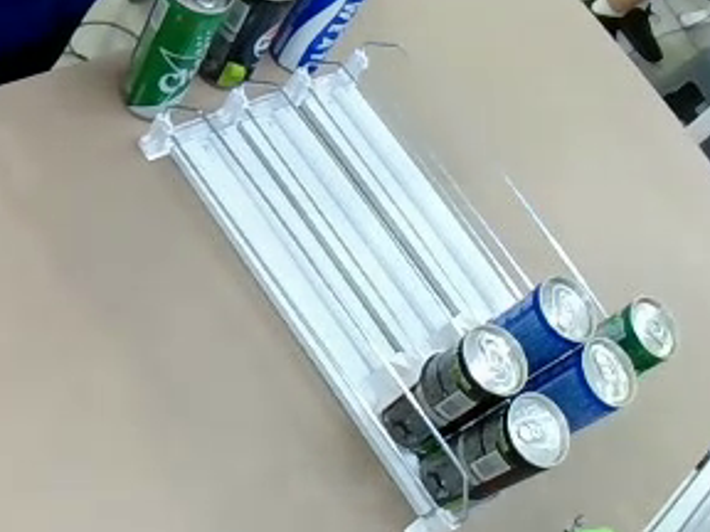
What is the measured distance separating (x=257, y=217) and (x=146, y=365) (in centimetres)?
15.9

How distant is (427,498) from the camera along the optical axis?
0.651 m

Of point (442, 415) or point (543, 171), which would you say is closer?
point (442, 415)

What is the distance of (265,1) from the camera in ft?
2.203

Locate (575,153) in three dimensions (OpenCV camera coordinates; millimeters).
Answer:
(243, -123, 961)

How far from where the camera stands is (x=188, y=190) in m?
0.684

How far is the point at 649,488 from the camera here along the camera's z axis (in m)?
0.781

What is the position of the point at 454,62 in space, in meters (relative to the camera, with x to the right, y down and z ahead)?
(0.108, -0.215, 0.930)

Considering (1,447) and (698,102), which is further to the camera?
(698,102)

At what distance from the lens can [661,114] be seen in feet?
3.621

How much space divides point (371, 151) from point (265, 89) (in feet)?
0.356

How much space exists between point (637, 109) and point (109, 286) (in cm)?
73.6

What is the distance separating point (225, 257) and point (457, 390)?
20.7 centimetres

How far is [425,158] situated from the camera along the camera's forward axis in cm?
83.2

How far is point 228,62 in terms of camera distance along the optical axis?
735mm

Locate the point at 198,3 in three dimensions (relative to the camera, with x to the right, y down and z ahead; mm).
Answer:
(-108, -187, 611)

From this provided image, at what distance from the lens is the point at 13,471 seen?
520 mm

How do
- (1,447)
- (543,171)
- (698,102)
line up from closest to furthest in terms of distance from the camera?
(1,447) → (543,171) → (698,102)

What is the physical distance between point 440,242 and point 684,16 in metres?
2.710

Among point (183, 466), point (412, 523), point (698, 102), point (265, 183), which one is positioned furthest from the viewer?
point (698, 102)

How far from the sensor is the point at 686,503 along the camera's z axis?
3.311 feet

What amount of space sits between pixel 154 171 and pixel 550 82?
0.519 metres

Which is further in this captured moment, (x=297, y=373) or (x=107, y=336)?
(x=297, y=373)
